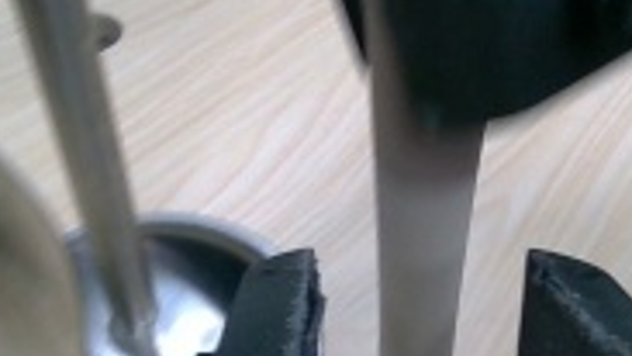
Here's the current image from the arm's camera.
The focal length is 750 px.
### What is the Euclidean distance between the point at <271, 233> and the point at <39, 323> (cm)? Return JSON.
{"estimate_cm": 17.8}

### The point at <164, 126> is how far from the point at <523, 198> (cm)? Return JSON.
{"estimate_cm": 19.8}

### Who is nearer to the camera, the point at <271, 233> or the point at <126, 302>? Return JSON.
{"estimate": "point at <126, 302>"}

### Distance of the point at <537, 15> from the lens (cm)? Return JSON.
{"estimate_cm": 7.9}

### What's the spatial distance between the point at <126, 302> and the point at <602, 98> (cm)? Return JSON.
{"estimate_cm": 30.8}

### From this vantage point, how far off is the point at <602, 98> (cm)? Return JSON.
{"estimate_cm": 44.8}

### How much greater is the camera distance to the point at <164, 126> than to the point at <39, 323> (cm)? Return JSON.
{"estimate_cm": 23.0}

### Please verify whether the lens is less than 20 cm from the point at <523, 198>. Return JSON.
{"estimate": false}

